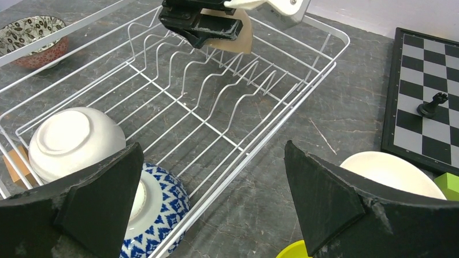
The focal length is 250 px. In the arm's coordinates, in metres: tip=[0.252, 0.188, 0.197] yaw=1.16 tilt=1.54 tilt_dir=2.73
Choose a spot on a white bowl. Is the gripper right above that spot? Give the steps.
White bowl: pixel (78, 137)
Spot straight below the gripper: (213, 228)
Offset right in the picture ≈ -0.152 m
Offset up in the picture ≈ 0.076 m
Picture right, in the arm's axes = (cos(yaw), sin(yaw)) = (cos(1.16), sin(1.16)) = (0.399, 0.917)
Picture up, in the arm's axes = (-sin(yaw), cos(yaw)) = (-0.917, 0.399)
Move = offset right × picture right + offset up × picture up = -0.152 × (0.399, 0.917) + 0.076 × (-0.917, 0.399) = (-0.130, -0.109) m
New position = tip + move = (0.252, 0.188) + (-0.130, -0.109) = (0.122, 0.079) m
Length of the move = √((-0.130)² + (-0.109)²) = 0.170 m
Lined up (within 0.02 m)? 0.170 ≥ 0.02, so no
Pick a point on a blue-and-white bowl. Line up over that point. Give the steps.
Blue-and-white bowl: pixel (161, 197)
Spot straight below the gripper: (213, 228)
Offset right in the picture ≈ -0.051 m
Offset up in the picture ≈ 0.012 m
Picture right, in the arm's axes = (cos(yaw), sin(yaw)) = (cos(1.16), sin(1.16)) = (0.399, 0.917)
Picture up, in the arm's axes = (-sin(yaw), cos(yaw)) = (-0.917, 0.399)
Move = offset right × picture right + offset up × picture up = -0.051 × (0.399, 0.917) + 0.012 × (-0.917, 0.399) = (-0.031, -0.042) m
New position = tip + move = (0.252, 0.188) + (-0.031, -0.042) = (0.221, 0.146) m
Length of the move = √((-0.031)² + (-0.042)²) = 0.052 m
Already lined up (within 0.02 m)? 0.052 ≥ 0.02, so no
